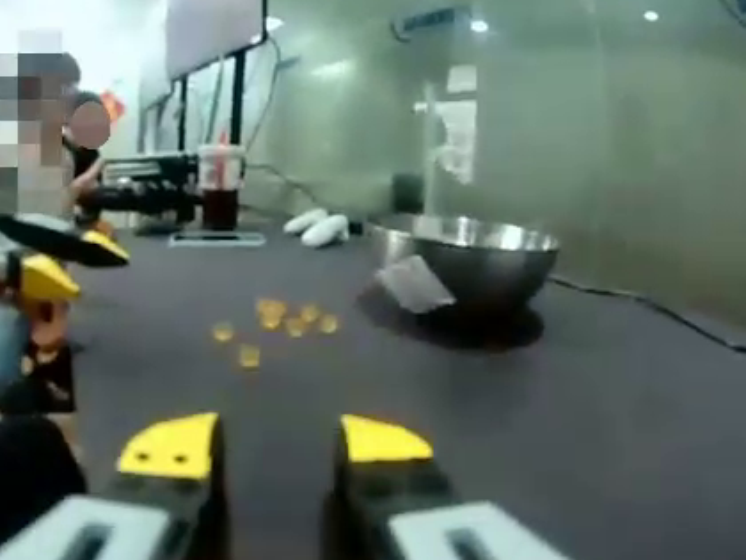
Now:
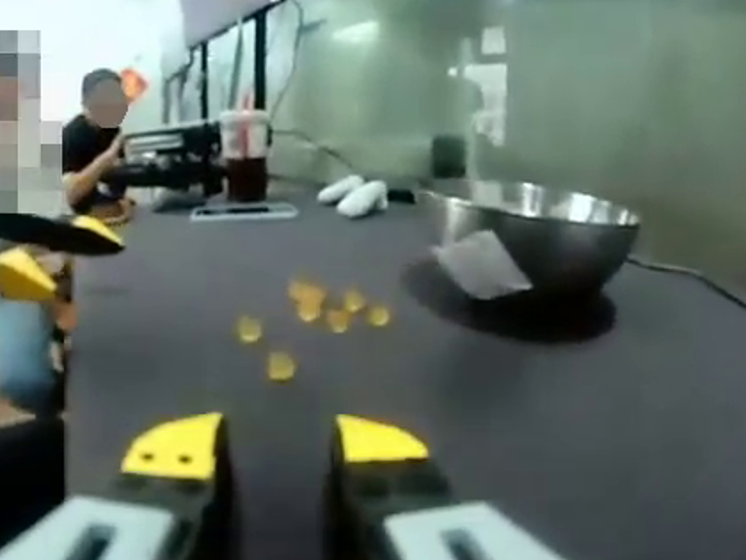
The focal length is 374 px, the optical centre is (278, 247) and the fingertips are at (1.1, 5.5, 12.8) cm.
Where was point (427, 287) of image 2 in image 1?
[375, 305]
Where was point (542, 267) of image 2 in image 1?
[472, 288]
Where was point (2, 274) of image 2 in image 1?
[30, 277]
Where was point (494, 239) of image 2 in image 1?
[422, 262]
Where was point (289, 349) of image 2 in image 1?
[256, 345]
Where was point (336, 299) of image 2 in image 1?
[295, 311]
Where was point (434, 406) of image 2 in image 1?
[377, 402]
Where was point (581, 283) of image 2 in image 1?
[508, 301]
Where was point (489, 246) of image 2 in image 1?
[418, 268]
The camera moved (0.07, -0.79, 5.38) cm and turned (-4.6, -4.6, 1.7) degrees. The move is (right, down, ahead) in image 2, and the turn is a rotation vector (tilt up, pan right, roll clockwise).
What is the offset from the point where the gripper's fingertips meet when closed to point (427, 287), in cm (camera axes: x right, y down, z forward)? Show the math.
In image 1: (375, 305)
Lens distortion: too large to triangulate
Estimated depth ≈ 30.9 cm
Right of the camera ≈ 13.0 cm
Down from the camera ≈ 3.5 cm
Offset = (right, down, depth) - fingertips = (13.0, 3.5, 30.9) - (1.1, 5.5, 12.8) = (11.9, -2.0, 18.1) cm
Between the fingers? no
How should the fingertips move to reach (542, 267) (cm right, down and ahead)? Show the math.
In image 1: (472, 288)
Lens distortion: too large to triangulate
Estimated depth ≈ 18.5 cm
Right of the camera ≈ 15.9 cm
Down from the camera ≈ 1.2 cm
Offset = (right, down, depth) - fingertips = (15.9, 1.2, 18.5) - (1.1, 5.5, 12.8) = (14.8, -4.3, 5.7) cm
Between the fingers? no
